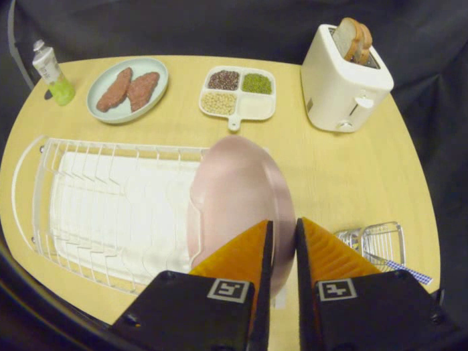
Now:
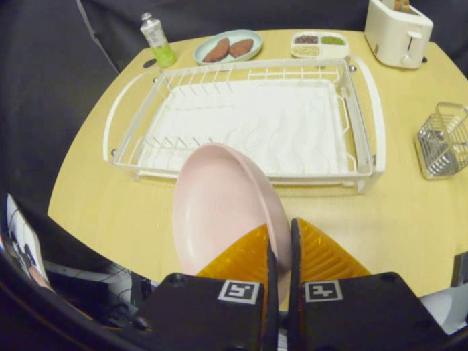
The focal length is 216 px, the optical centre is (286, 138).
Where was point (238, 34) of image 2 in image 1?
[144, 63]
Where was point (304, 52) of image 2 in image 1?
[215, 106]
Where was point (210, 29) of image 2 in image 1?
[118, 47]
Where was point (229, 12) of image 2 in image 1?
[143, 27]
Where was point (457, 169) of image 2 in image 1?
hidden
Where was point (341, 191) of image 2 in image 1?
hidden
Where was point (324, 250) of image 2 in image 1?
on the gripper
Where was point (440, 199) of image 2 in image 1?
hidden
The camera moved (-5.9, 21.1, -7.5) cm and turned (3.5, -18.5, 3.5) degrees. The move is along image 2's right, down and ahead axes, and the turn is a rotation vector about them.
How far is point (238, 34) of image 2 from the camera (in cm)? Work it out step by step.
Same point in image 1: (144, 63)
Lens distortion: too large to triangulate
Depth ≈ 62.9 cm
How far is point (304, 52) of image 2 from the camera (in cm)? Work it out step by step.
Same point in image 1: (215, 106)
Lens distortion: too large to triangulate
Depth ≈ 53.1 cm
